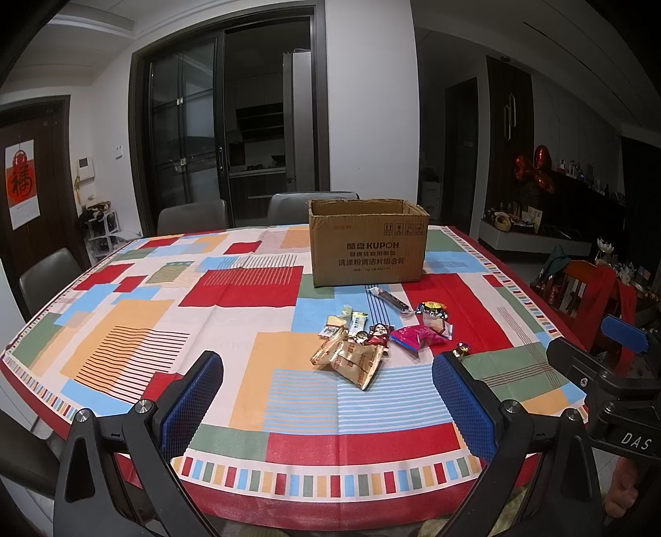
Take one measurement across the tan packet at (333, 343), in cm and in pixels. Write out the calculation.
True size ≈ 6.4 cm
Endpoints: (316, 364), (346, 329)
Size in pixels = √((346 − 316)² + (364 − 329)²) = 46 px
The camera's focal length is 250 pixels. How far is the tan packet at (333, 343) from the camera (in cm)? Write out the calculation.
Depth = focal length × true size / size in pixels = 250 × 6.4 / 46 = 34.8 cm
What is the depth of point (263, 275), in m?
0.58
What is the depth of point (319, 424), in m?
0.26
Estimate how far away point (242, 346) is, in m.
0.37
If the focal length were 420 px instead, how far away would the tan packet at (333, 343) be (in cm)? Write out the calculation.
Depth = focal length × true size / size in pixels = 420 × 6.4 / 46 = 58.4 cm
